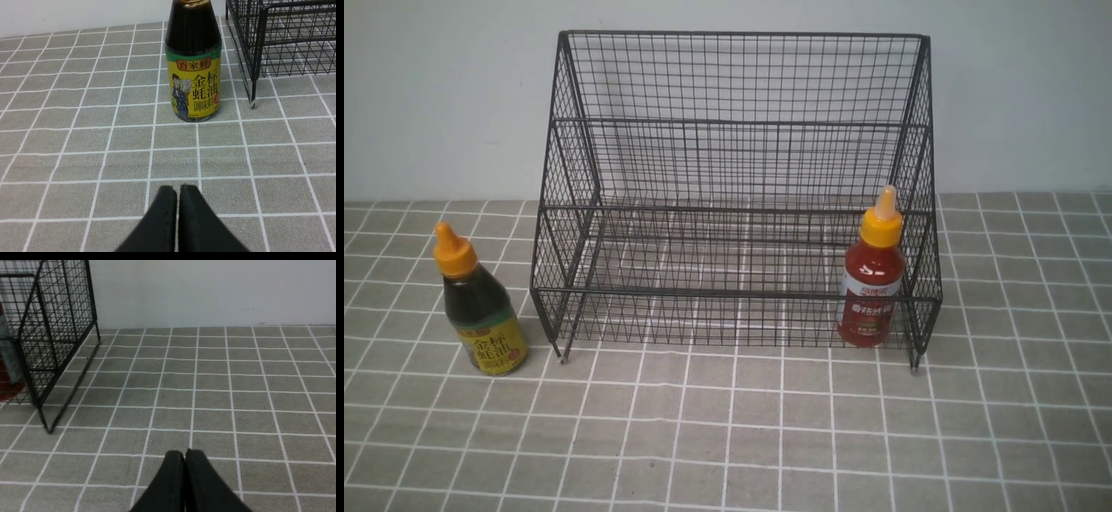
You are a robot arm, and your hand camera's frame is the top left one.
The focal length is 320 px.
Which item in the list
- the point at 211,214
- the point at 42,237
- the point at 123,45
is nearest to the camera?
the point at 211,214

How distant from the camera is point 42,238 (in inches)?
10.58

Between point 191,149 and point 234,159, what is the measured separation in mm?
46

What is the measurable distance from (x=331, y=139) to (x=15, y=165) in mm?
333

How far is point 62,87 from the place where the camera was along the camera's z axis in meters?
0.446

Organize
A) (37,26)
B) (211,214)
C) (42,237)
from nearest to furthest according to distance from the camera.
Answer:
(211,214), (42,237), (37,26)

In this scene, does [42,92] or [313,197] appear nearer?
[313,197]

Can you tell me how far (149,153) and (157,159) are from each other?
1.3 centimetres

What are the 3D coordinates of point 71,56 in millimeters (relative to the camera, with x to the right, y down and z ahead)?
(-156, -112, 515)

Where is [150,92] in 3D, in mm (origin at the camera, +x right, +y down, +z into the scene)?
(-23, -44, 419)

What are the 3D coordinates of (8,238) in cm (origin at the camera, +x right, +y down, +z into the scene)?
(-13.7, 9.6, 27.2)

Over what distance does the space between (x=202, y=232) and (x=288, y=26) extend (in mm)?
487

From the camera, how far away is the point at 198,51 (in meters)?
0.308

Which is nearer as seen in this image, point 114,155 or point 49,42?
point 114,155

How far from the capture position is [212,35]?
305mm

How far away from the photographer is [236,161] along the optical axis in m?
0.315

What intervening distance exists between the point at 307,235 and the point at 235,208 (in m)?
0.059

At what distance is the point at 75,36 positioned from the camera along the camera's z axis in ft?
1.865

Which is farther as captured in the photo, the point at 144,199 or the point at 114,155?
the point at 114,155

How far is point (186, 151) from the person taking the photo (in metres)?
0.332

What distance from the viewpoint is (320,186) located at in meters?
0.284

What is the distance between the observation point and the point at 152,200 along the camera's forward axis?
288mm

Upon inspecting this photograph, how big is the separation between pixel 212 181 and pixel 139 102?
156 millimetres
